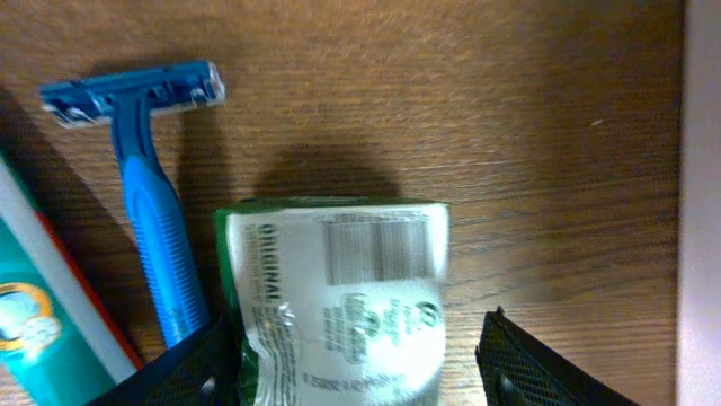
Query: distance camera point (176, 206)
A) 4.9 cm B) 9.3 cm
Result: B)
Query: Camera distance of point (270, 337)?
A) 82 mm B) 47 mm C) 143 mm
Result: A)
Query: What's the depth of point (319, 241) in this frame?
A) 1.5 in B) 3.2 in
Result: B)
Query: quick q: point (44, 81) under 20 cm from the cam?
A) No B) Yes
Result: B)
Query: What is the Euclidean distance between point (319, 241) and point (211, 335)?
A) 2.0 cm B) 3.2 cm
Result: B)
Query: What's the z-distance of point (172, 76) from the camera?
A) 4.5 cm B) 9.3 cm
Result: B)
